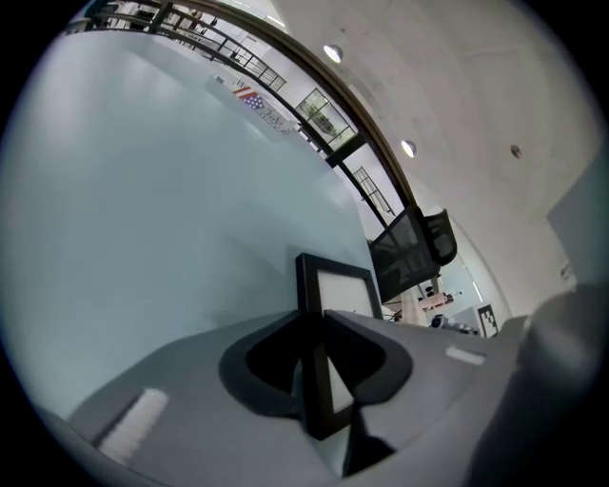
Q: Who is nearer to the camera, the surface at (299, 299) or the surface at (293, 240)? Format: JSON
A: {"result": "surface at (299, 299)"}
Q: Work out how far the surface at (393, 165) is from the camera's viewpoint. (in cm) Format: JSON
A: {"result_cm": 58.3}
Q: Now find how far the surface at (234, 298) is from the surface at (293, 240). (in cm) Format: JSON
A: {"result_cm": 8.7}
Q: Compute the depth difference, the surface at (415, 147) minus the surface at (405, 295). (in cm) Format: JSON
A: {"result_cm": 192.6}
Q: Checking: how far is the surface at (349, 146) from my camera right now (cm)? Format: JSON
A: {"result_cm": 57.6}
